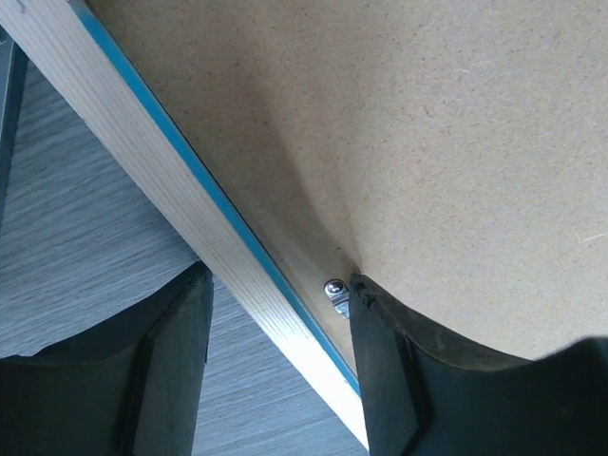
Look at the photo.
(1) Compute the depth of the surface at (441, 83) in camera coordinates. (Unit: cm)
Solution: about 11.6 centimeters
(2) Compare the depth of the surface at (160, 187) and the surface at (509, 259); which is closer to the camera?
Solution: the surface at (160, 187)
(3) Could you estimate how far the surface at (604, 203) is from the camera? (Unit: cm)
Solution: about 14.9 centimeters
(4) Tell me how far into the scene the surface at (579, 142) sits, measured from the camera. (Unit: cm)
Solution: about 13.2 centimeters
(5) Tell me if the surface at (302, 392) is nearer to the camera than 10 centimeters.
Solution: no
